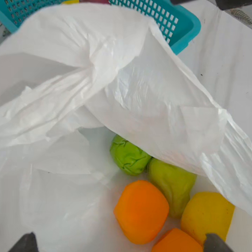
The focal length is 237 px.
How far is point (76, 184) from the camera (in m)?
0.364
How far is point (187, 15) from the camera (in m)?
0.420
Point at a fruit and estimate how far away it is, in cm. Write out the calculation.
Location: (142, 212)
Edges: (118, 201), (164, 224)
Apparent size = sqrt((164 - 118)^2 + (224 - 201)^2) = 51 px
True size: about 6.5 cm
Depth = focal length * true size / apparent size = 237 * 6.5 / 51 = 30.2 cm
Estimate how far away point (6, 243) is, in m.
0.320
